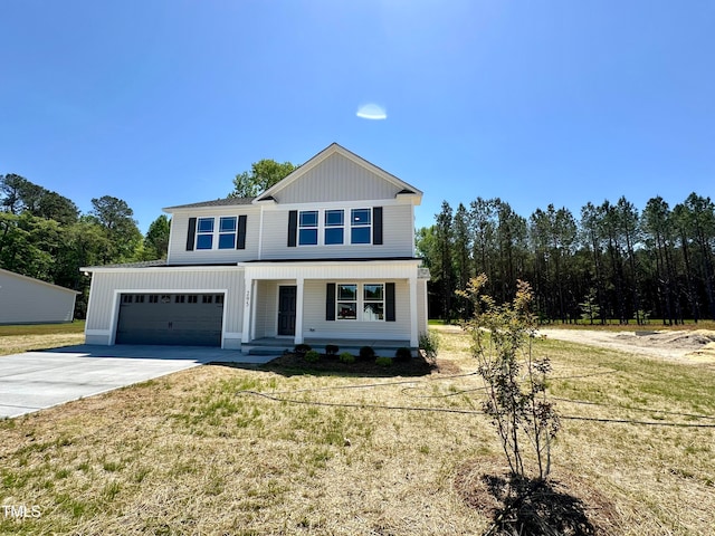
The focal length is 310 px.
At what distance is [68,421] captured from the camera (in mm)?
4590

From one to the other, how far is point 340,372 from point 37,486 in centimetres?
643

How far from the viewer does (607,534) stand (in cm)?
244

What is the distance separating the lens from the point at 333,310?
1251 centimetres

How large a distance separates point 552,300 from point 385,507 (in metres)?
42.6

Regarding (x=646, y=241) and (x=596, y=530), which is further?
(x=646, y=241)

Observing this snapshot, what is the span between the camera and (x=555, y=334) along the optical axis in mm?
23562

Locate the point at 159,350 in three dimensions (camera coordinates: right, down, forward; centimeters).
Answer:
(-775, 321, 1195)

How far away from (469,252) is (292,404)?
1520 inches

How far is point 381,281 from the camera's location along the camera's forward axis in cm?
1220

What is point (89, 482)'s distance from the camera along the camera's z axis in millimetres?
3062

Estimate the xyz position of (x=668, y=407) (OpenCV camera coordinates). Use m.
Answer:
(6.12, 2.74, 6.02)

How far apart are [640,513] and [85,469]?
551cm

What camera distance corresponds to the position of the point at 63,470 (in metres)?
3.26

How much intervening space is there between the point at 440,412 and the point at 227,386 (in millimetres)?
4586

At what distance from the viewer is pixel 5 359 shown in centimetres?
970

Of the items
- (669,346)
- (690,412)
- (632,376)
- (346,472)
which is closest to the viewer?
(346,472)

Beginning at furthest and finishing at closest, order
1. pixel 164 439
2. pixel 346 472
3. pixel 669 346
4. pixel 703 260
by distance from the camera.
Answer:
pixel 703 260
pixel 669 346
pixel 164 439
pixel 346 472

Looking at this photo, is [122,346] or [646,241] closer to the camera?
[122,346]

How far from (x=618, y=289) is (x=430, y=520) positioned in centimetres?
4425

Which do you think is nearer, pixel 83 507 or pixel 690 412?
pixel 83 507

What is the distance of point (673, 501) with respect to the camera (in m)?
2.94

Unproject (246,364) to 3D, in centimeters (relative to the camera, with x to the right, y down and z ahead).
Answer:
(-341, 297, 938)
